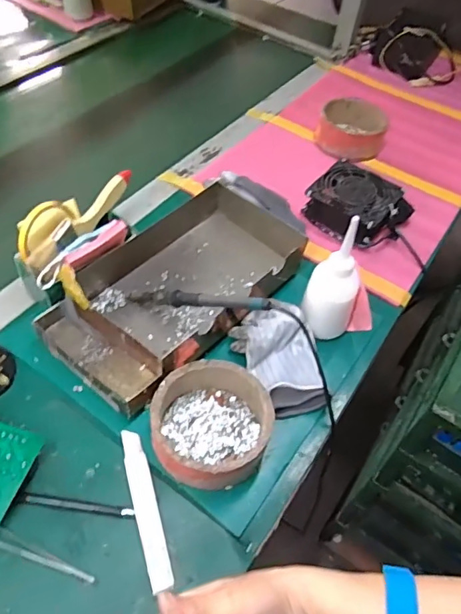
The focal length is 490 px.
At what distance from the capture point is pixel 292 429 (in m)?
0.560

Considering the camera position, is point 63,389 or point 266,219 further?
point 266,219

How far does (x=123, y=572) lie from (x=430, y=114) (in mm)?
984

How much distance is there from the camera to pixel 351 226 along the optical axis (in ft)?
1.755

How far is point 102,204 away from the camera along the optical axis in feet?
2.124

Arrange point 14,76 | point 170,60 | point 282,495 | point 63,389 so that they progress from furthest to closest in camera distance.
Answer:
point 170,60 → point 14,76 → point 63,389 → point 282,495

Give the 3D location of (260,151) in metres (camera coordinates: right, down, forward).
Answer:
(0.053, -0.278, 0.882)

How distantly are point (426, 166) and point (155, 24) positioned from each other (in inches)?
29.23

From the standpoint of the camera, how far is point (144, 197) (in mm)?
781

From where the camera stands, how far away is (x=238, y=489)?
0.512 metres

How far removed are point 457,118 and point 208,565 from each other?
0.964 meters

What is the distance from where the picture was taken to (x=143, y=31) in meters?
1.177

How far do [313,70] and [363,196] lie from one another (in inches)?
18.36

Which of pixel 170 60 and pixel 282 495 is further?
pixel 170 60

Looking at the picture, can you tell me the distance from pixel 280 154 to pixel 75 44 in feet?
1.865

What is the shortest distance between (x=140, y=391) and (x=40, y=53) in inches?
34.96

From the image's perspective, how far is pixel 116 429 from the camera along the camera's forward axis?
53.9 centimetres

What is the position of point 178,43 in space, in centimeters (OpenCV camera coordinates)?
(-12.2, -61.5, 115.2)

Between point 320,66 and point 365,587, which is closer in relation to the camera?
point 365,587

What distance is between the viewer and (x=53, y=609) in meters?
0.431

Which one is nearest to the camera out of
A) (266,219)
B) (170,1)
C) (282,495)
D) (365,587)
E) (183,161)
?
(365,587)

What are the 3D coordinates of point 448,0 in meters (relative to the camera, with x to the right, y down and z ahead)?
(0.473, -0.667, 1.072)

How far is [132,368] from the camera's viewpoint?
21.67 inches
